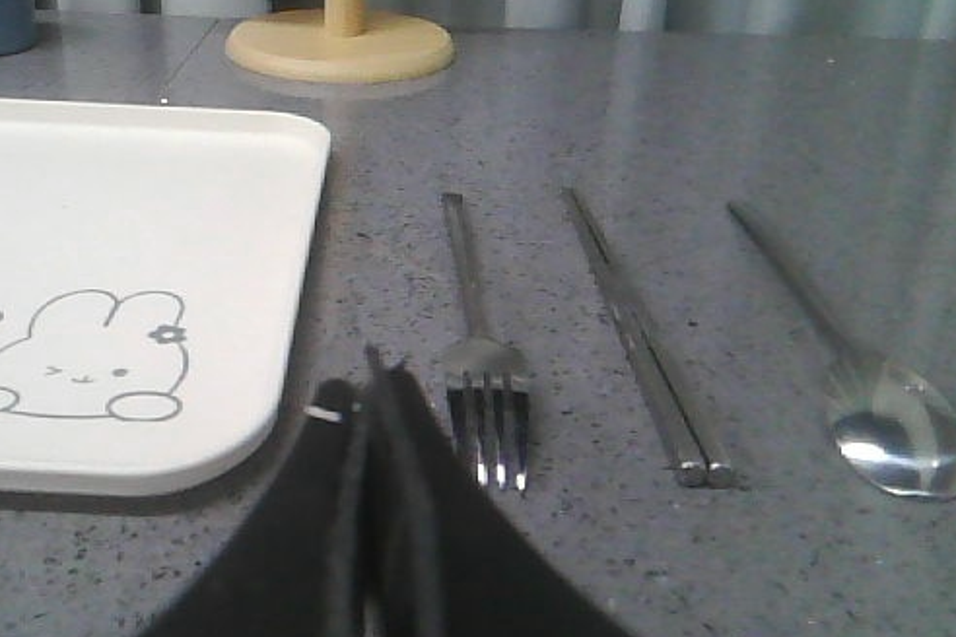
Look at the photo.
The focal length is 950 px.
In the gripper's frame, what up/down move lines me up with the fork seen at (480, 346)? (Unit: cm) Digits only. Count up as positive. -7.8
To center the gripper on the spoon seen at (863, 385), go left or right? right
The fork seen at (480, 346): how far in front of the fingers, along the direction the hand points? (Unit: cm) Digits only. 16.1
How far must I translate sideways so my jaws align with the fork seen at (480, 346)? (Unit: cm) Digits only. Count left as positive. -3.6
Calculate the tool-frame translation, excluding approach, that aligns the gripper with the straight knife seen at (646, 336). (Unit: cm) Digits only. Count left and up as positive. -9.1, -8.4
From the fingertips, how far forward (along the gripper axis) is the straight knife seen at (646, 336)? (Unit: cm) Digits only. 17.7
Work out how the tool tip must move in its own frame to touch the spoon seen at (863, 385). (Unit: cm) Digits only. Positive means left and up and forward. -15.1, -8.8, 15.6
